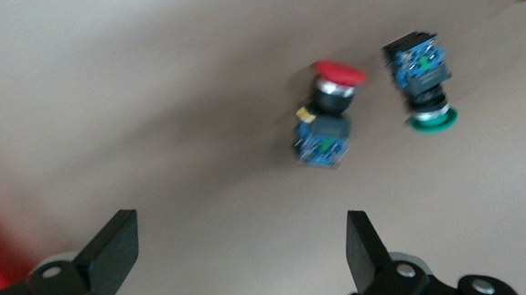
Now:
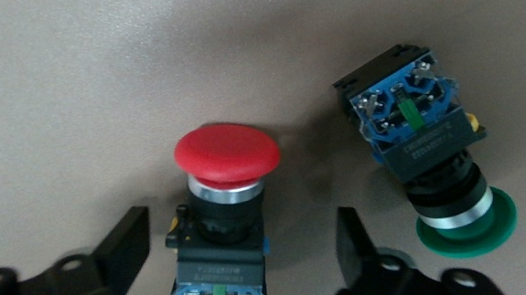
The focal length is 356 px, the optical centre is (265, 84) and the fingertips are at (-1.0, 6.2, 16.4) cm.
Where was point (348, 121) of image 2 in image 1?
[387, 68]
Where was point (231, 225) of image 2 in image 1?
[335, 107]
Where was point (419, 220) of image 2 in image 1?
[411, 117]
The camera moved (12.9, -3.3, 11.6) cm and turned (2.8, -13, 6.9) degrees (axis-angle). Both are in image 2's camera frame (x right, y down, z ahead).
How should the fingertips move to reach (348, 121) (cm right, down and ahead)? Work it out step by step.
Match in image 1: (387, 68)
Lens distortion: small
Without the rotation = (387, 68) rotated by (-2.8, 13, -6.9) degrees = (484, 63)
Disparity in x = 484 - 348 = 136 px
Pixels from centre = 484 - 265 = 219 px
Depth = (focal length * move right - pixels from centre * move ahead) / disparity = (356 * 12.9 - 219 * 11.6) / 136 = (4592.4 - 2540.4) / 136 = 2052 / 136 = 15.1 cm
Right of the camera = (x - centre x) * depth / focal length = (348 - 265) * 15.1 / 356 = 3.5 cm
Down from the camera = (y - centre y) * depth / focal length = (121 - 84) * 15.1 / 356 = 1.6 cm
From the fingertips = (right, down, depth) - fingertips = (3.5, 1.6, 15.1) - (-1.0, 6.2, 16.4) = (4.5, -4.6, -1.3) cm
Is that point where the fingertips would close? no
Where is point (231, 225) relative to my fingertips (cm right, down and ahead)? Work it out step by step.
Match in image 1: (335, 107)
Lens distortion: small
Without the rotation = (335, 107) rotated by (-2.8, 13, -6.9) degrees = (428, 113)
Disparity in x = 428 - 231 = 197 px
Pixels from centre = 428 - 265 = 163 px
Depth = (focal length * move right - pixels from centre * move ahead) / disparity = (356 * 12.9 - 163 * 11.6) / 197 = (4592.4 - 1890.8) / 197 = 2701.6 / 197 = 13.7 cm
Right of the camera = (x - centre x) * depth / focal length = (231 - 265) * 13.7 / 356 = -1.3 cm
Down from the camera = (y - centre y) * depth / focal length = (225 - 84) * 13.7 / 356 = 5.4 cm
From the fingertips = (right, down, depth) - fingertips = (-1.3, 5.4, 13.7) - (-1.0, 6.2, 16.4) = (-0.3, -0.8, -2.7) cm
Is that point where the fingertips would close? maybe
